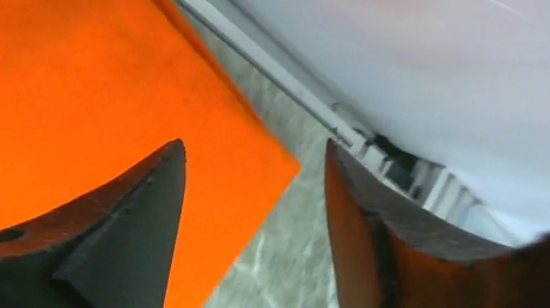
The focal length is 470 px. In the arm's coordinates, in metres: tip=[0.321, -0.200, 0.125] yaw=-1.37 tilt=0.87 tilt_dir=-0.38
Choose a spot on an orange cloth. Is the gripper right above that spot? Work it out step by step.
Orange cloth: pixel (60, 68)
Spot straight below the gripper: (154, 104)
Offset right in the picture ≈ -0.042 m
Offset up in the picture ≈ 0.021 m
Picture right, in the arm's axes = (cos(yaw), sin(yaw)) = (cos(-1.37), sin(-1.37)) = (0.199, -0.980)
Picture up, in the arm's axes = (-sin(yaw), cos(yaw)) = (0.980, 0.199)
Move = offset right · picture right + offset up · picture up = -0.042 · (0.199, -0.980) + 0.021 · (0.980, 0.199) = (0.012, 0.045) m
New position = tip + move = (0.321, -0.200) + (0.012, 0.045) = (0.333, -0.155) m
Distance to move = √(0.012² + 0.045²) = 0.047 m
Lined up (within 0.02 m)? 0.047 ≥ 0.02, so no
